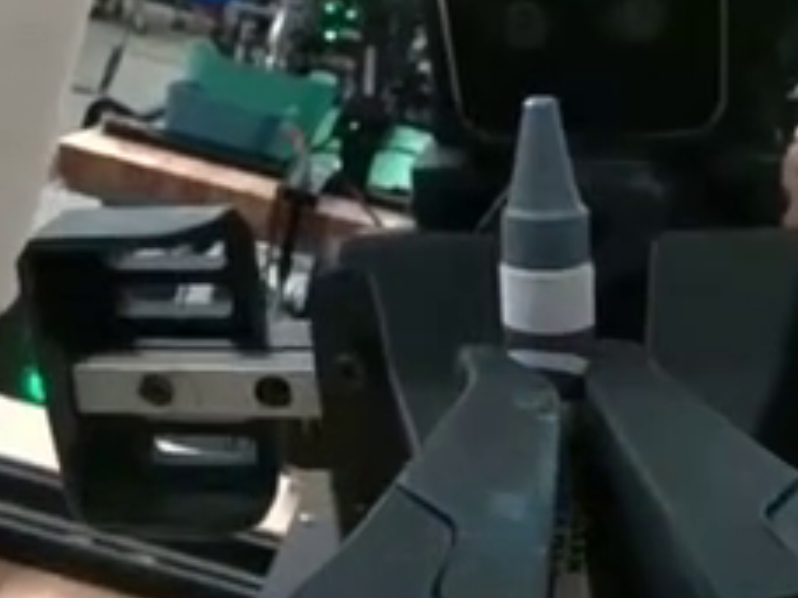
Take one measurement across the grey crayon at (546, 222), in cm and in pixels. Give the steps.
True span ≈ 2.3 cm
Opposite edges: (546, 99), (546, 347)
Span in the image = 347 - 99 = 248 px
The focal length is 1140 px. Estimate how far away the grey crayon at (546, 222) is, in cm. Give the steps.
Depth = focal length × true span / span in the image = 1140 × 2.3 / 248 = 10.6 cm
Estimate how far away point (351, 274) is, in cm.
16.0
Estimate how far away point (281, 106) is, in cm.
189.8
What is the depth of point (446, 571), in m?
0.063
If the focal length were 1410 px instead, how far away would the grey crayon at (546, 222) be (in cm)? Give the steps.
Depth = focal length × true span / span in the image = 1410 × 2.3 / 248 = 13.1 cm
